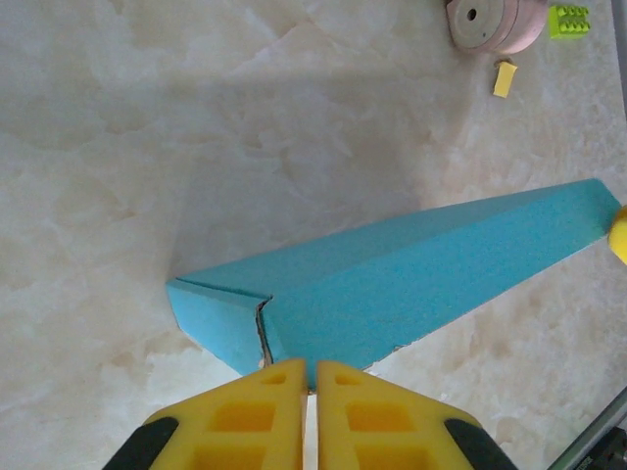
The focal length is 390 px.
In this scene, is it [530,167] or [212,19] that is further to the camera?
[530,167]

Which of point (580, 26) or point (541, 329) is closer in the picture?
point (541, 329)

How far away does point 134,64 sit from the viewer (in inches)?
8.09

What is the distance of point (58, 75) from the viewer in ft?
0.616

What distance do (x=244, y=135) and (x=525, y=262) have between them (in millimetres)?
167

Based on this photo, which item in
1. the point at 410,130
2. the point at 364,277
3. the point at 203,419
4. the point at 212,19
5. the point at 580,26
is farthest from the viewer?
the point at 580,26

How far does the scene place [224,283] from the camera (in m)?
0.150

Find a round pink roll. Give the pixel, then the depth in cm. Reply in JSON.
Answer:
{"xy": [495, 22], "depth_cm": 29.3}

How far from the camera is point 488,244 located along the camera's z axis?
14.8cm

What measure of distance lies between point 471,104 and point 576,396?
1.139ft

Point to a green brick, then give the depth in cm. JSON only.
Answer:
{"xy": [570, 20], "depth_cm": 41.5}

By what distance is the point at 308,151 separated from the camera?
25.9 cm

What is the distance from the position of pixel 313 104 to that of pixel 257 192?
0.075m

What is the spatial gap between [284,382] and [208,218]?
6.35 inches

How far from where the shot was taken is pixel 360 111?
0.923 feet

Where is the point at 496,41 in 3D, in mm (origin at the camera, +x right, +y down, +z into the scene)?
(150, -156, 303)

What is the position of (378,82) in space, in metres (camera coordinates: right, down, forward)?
(0.054, -0.118, 0.291)

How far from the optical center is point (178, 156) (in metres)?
0.216

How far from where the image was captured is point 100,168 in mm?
197
